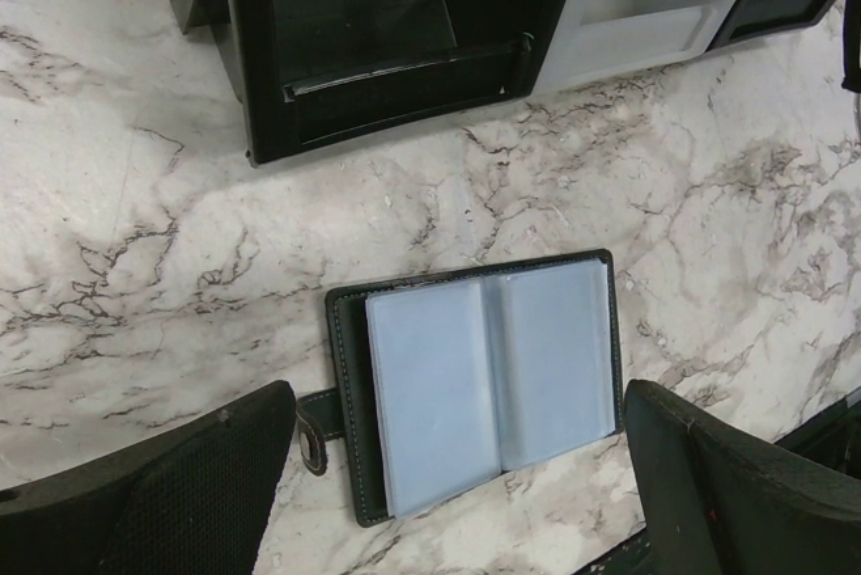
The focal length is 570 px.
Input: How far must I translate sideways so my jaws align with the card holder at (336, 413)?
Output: 54 mm to the left
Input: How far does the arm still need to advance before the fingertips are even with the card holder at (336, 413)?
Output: 40 mm
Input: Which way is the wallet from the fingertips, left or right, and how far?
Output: 3 mm to the right
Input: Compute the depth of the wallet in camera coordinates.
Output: 261 mm
